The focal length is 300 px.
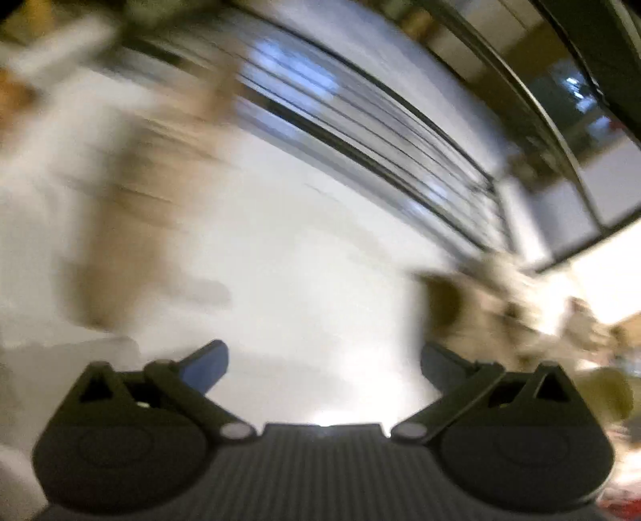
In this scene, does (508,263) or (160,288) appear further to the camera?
(508,263)

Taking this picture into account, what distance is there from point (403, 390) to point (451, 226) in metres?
0.286

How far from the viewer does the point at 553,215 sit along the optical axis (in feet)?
3.286

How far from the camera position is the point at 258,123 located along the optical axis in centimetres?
30.6

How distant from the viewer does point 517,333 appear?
0.946 feet

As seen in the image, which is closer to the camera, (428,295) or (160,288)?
(160,288)

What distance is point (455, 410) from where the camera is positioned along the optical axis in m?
0.066

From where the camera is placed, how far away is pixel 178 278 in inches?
8.12

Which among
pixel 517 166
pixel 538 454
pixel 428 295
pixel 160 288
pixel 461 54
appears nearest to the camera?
pixel 538 454

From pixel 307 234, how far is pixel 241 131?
138 mm

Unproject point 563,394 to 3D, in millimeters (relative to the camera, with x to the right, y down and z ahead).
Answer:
(73, 37, 62)

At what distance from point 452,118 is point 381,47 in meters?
0.315

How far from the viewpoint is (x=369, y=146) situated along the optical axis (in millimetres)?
403

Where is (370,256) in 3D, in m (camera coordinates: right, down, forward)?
(0.053, -0.018, 0.320)

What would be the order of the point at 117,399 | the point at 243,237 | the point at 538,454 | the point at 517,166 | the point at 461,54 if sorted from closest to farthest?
1. the point at 538,454
2. the point at 117,399
3. the point at 243,237
4. the point at 517,166
5. the point at 461,54

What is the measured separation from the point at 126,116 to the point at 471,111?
48.67 inches

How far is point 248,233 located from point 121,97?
0.217m

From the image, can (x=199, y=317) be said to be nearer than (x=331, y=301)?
Yes

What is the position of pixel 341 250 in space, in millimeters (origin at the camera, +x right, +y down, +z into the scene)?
(20, -22, 301)

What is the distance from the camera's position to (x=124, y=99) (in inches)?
8.79

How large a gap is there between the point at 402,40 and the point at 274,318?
4.377ft

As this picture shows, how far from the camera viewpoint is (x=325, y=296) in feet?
0.888

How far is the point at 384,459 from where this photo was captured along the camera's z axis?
50 mm
